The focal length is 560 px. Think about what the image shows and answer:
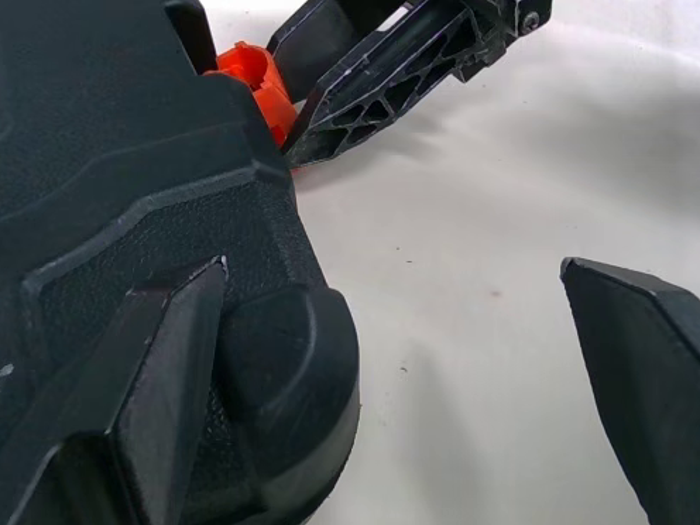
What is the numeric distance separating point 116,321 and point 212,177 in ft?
0.169

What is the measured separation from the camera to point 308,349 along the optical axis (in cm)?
9.8

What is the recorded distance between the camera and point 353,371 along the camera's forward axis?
103 mm

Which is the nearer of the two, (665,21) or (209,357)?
(209,357)

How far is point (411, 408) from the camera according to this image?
0.492 feet

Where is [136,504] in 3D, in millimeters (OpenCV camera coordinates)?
(-25, 28, 64)

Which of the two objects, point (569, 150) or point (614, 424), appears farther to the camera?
point (569, 150)

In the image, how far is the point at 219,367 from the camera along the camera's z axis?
99mm

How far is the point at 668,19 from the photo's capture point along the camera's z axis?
28.8cm

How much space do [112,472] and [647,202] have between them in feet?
0.666

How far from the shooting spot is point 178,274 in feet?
0.300

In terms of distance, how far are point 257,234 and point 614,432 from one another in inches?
2.88

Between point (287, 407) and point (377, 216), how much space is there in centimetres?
10.0

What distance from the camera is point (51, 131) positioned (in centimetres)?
12.3

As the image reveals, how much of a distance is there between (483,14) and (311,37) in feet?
0.216

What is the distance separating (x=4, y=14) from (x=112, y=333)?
0.403 feet

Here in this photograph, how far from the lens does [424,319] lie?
166 mm

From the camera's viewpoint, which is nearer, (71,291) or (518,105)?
(71,291)

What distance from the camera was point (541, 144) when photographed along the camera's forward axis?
0.217 meters

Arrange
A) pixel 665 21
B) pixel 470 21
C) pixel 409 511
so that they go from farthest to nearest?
pixel 665 21, pixel 470 21, pixel 409 511

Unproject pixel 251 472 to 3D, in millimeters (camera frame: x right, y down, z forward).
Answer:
(-16, 35, 94)

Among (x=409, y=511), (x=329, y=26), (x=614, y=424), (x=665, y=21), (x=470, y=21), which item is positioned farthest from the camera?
(x=665, y=21)

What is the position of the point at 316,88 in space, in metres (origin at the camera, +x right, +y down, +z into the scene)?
(-0.010, -0.052, 0.166)
